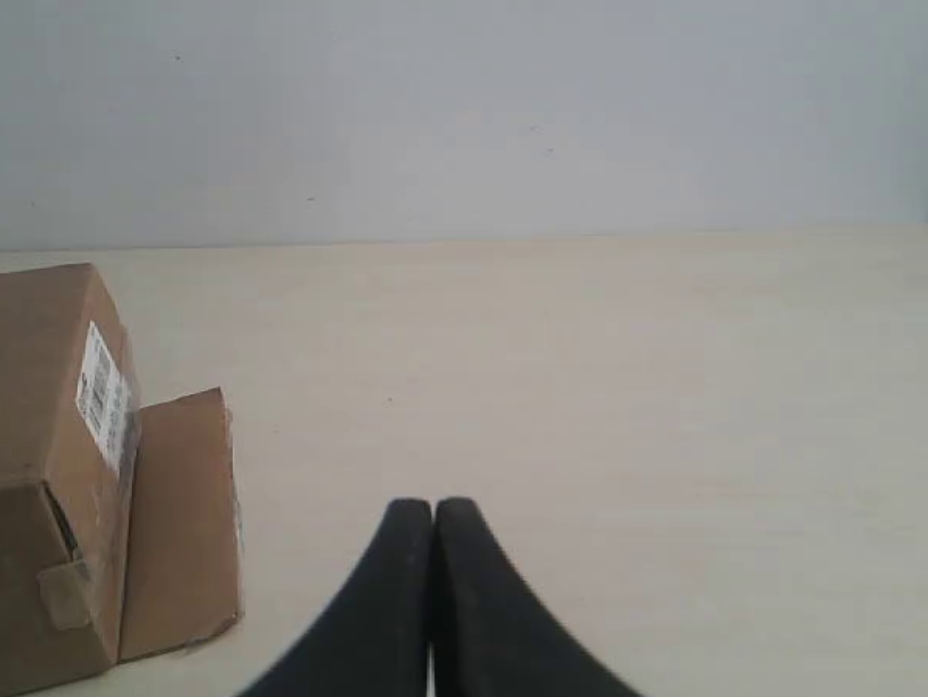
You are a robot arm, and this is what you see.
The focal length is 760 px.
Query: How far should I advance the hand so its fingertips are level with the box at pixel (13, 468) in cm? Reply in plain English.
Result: 14.0 cm or so.
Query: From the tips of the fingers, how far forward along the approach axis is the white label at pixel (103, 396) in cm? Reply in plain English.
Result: 22.9 cm.
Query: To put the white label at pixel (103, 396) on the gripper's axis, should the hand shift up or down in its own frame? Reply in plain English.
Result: Go down.
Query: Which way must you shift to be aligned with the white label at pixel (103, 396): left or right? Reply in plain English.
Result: Should be left.
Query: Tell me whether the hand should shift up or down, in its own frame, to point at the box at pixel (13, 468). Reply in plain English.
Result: It's down.
